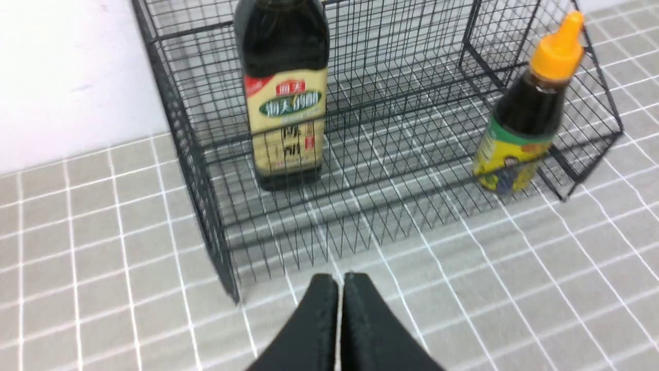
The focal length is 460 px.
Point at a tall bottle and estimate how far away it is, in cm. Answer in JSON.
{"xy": [282, 30], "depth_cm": 32.1}
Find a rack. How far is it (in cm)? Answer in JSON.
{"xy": [429, 57], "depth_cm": 62.6}
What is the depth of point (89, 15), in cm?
42.1
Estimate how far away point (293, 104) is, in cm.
37.4
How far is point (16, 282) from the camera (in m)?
0.45
